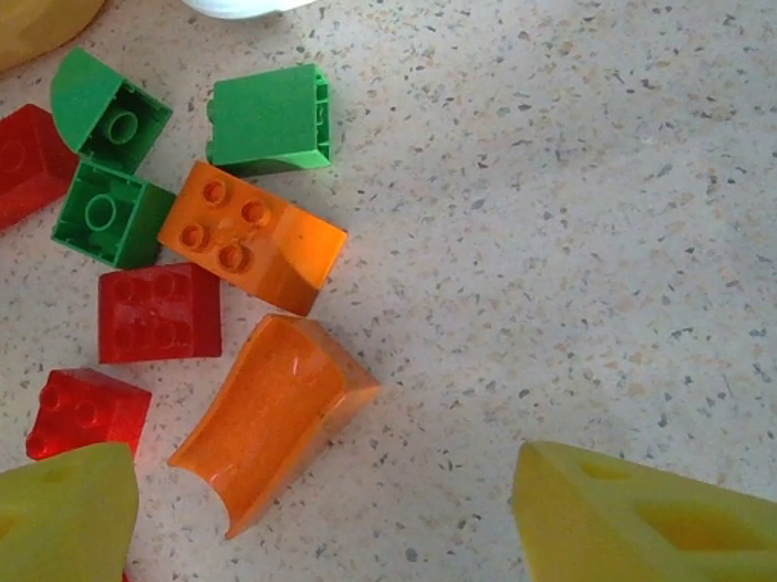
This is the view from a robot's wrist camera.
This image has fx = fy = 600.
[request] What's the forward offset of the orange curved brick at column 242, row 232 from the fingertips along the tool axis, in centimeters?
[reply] 11 cm
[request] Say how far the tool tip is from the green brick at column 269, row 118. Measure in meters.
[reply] 0.13 m
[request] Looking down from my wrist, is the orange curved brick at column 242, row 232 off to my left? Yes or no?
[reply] yes
